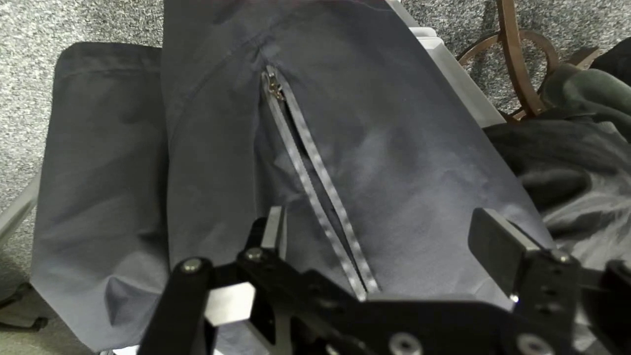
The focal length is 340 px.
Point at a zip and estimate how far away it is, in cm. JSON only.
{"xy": [277, 90], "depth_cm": 20.2}
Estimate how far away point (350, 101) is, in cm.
20.3
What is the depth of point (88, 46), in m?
0.256
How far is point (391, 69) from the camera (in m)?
0.211
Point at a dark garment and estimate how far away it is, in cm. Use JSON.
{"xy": [365, 151], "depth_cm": 19.7}
